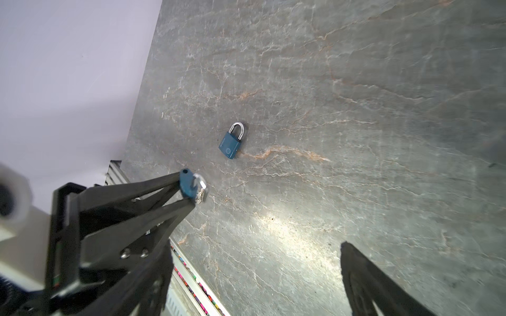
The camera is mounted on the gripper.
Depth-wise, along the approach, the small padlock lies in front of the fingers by 235 mm.
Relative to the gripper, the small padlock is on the left.
